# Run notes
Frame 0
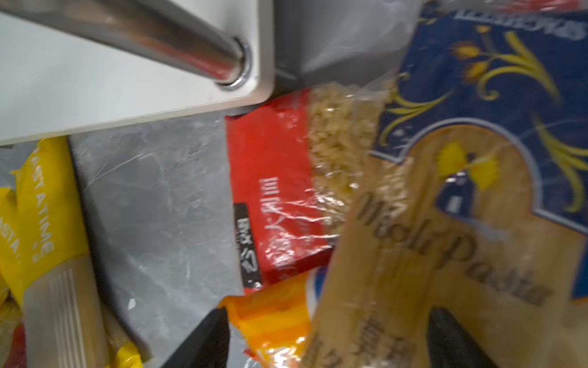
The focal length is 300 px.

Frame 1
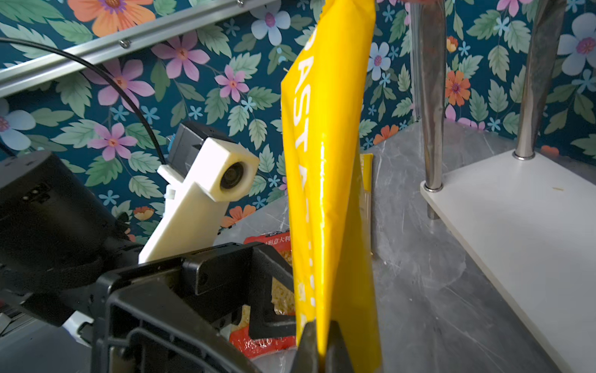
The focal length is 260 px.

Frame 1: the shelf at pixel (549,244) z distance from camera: 28 cm
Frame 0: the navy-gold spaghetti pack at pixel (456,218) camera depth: 10 cm
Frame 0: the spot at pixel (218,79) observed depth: 16 cm
